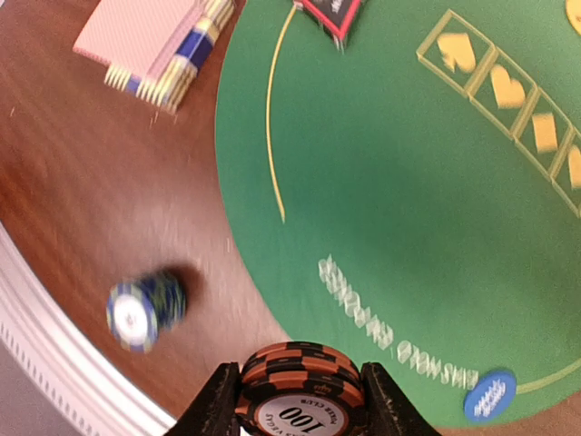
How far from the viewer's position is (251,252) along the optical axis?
0.20m

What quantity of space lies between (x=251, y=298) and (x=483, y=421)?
0.731 ft

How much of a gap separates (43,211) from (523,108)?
0.41 meters

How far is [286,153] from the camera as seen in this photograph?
0.19 meters

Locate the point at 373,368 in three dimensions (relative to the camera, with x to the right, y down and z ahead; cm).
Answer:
(2.4, 4.7, 8.5)

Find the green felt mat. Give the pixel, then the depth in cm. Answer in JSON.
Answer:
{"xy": [408, 227], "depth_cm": 18.6}

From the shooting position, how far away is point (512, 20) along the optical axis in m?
0.17

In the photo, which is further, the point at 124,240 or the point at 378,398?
the point at 124,240

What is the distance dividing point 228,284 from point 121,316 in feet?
0.24

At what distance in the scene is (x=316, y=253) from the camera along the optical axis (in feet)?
0.63

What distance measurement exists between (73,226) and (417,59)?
0.29 metres

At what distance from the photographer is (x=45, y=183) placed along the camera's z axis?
21.4cm

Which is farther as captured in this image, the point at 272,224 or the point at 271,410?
the point at 272,224

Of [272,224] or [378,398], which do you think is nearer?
[378,398]

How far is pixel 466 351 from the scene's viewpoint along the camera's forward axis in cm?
18.5

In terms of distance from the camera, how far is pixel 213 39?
189 millimetres

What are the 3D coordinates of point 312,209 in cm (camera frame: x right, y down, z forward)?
(1.1, -0.4, 19.1)

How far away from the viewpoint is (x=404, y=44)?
0.18 metres
